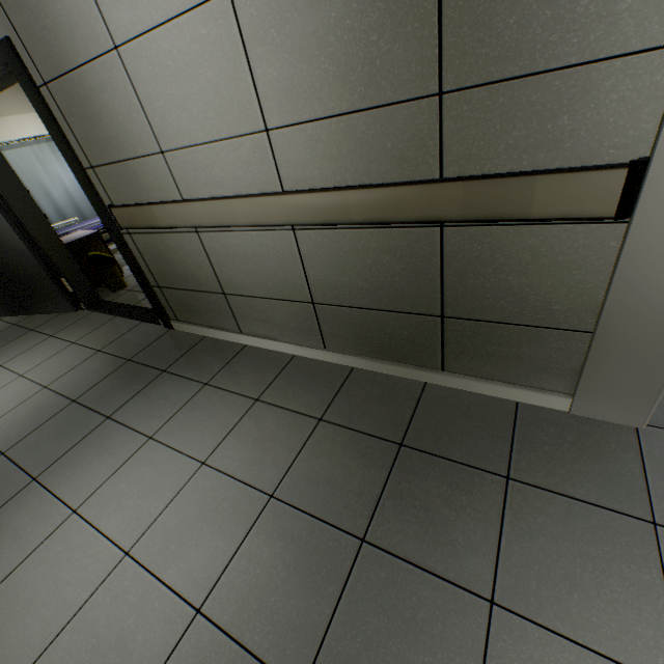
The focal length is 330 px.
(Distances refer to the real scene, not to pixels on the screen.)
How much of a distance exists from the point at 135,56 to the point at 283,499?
92.6 inches

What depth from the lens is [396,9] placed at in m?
1.12

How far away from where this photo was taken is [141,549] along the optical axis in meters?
1.57

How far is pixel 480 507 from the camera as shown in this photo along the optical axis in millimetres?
1429

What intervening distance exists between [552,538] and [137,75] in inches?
114

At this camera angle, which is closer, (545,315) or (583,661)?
(583,661)

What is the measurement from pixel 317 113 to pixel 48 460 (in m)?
2.62

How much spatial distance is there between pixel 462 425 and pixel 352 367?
2.66 ft

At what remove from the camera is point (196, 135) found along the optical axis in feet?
5.90

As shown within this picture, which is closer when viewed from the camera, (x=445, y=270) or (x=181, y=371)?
(x=445, y=270)

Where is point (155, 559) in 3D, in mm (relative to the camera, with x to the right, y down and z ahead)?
(-809, 1041, 1518)

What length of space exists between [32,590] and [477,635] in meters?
1.90

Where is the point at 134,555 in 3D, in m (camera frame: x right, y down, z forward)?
(-0.92, 1.05, 1.55)

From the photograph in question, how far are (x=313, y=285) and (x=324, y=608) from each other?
155cm

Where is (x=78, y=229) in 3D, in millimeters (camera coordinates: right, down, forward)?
(-3755, -1513, 4914)

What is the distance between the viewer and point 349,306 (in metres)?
2.02

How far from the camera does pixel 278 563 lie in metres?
1.41

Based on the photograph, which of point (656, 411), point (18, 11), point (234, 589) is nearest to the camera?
point (234, 589)

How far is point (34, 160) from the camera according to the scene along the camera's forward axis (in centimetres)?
533

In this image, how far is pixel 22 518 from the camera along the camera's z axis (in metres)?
1.84

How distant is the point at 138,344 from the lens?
3139 mm

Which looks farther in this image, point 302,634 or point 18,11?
point 18,11

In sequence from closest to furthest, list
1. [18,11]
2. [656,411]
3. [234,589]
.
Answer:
[234,589] < [656,411] < [18,11]
